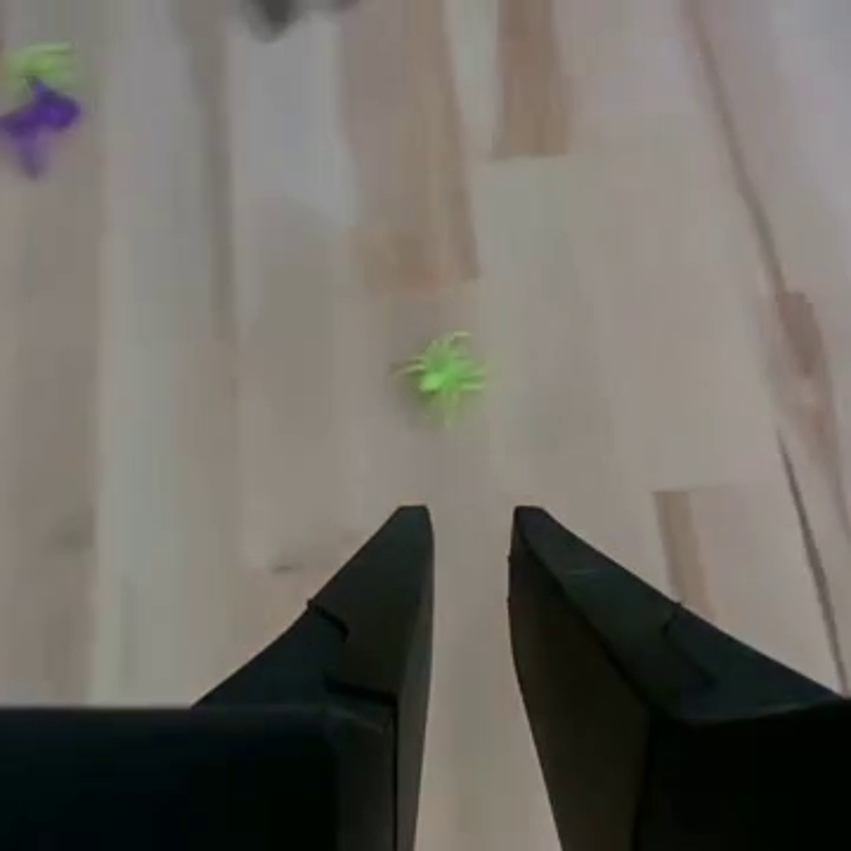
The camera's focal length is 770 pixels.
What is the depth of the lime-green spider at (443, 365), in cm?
26.1
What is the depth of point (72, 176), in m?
0.284
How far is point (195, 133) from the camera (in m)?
0.288
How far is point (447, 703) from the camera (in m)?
0.224
